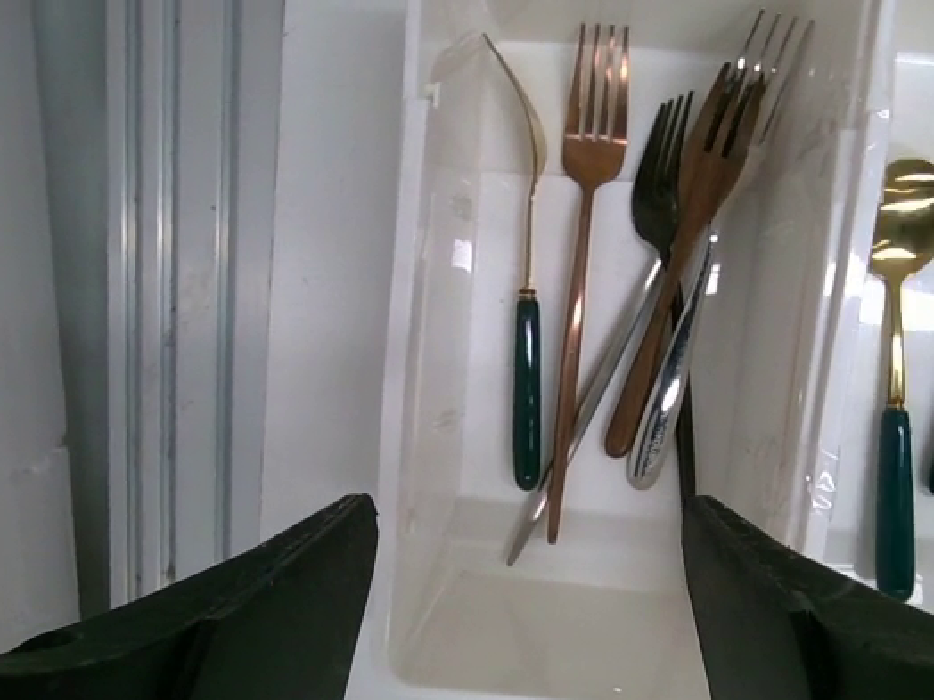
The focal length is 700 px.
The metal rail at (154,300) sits 284 mm from the gripper's fingertips.
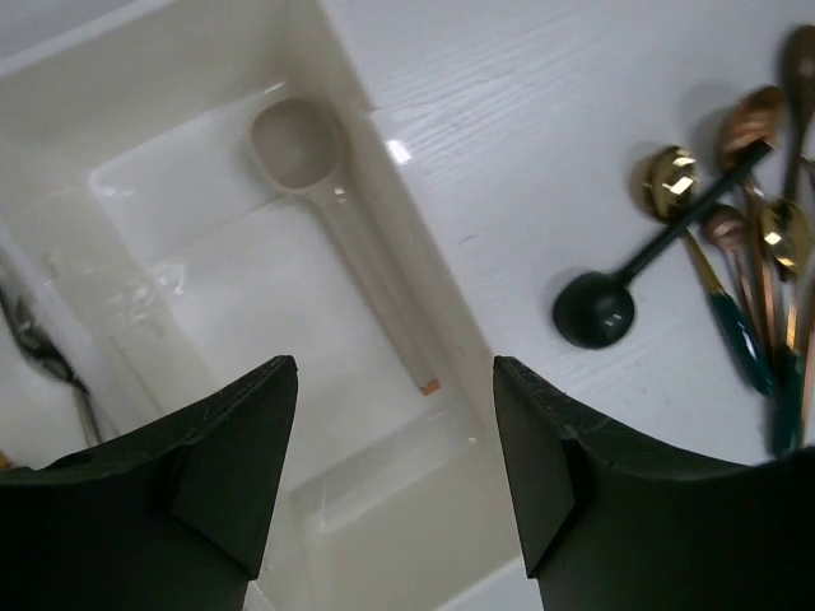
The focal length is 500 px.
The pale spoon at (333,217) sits 147 mm from the gripper's fingertips.
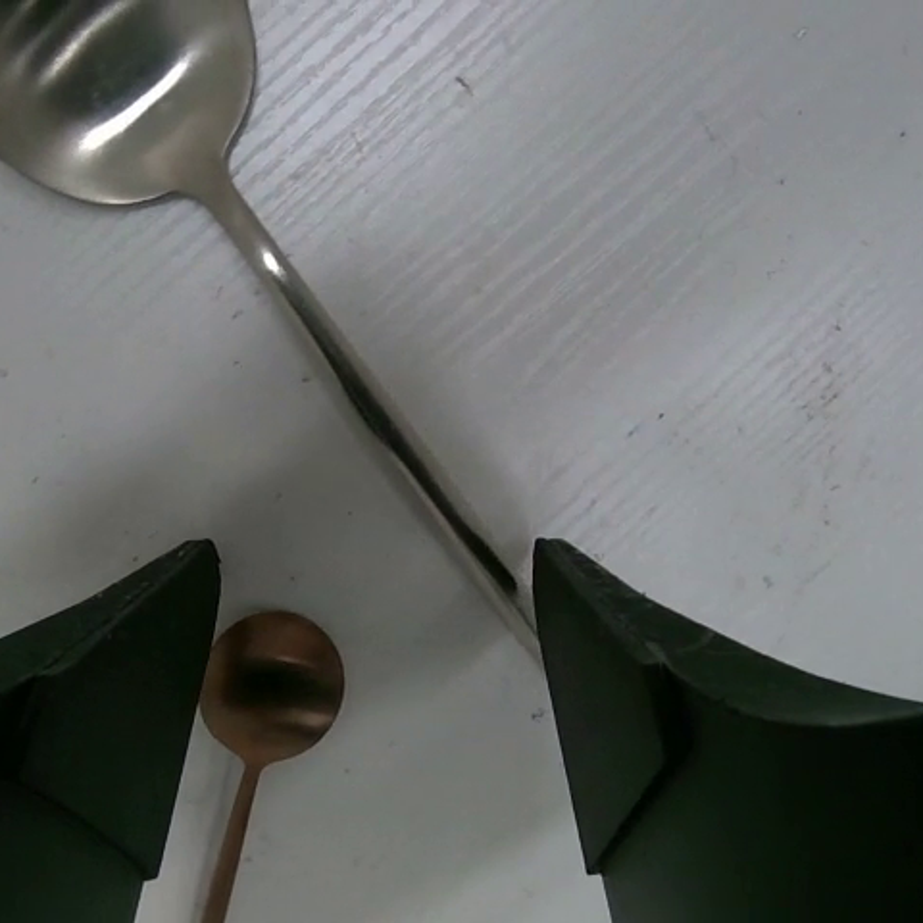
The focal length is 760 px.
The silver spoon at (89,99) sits 94 mm from the gripper's fingertips.
